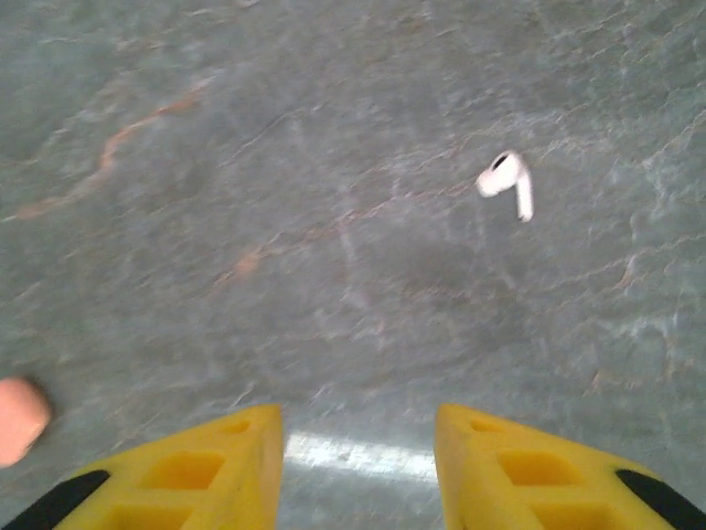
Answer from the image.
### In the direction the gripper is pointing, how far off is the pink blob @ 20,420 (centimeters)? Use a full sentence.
The fingertips would draw even with the pink blob @ 20,420 after a forward move of 14 cm.

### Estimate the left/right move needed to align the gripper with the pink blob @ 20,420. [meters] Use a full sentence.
The lateral move that lines the hand up with the pink blob @ 20,420 is 0.23 m left.

